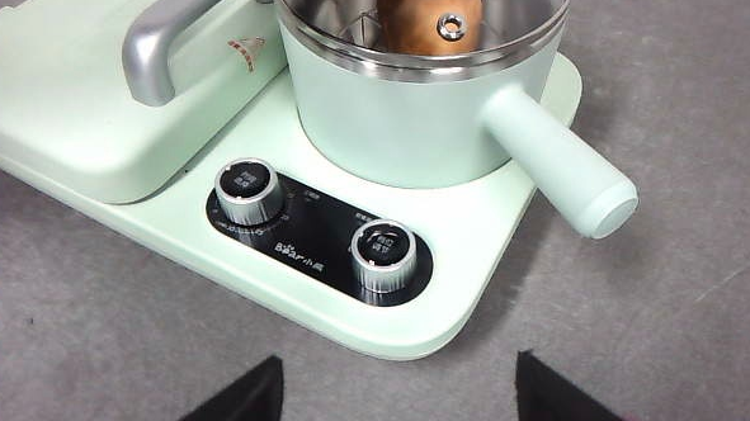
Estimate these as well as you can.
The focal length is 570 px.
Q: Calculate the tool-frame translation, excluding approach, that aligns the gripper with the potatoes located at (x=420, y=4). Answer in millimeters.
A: Right: 11 millimeters / up: 77 millimeters
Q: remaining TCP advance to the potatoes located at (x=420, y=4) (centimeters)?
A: About 21.8 centimeters
